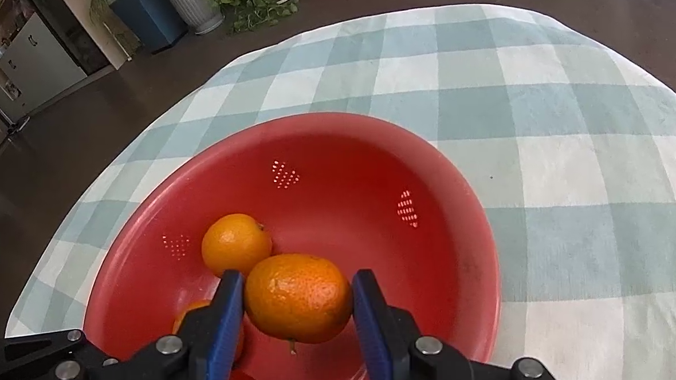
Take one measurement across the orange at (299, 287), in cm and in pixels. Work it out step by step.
True size: about 3.1 cm
Edge pixels: (294, 341), (303, 254)
Apparent size = sqrt((303 - 294)^2 + (341 - 254)^2) = 87 px
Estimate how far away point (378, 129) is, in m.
0.157
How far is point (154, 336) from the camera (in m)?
0.178
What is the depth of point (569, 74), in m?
0.191
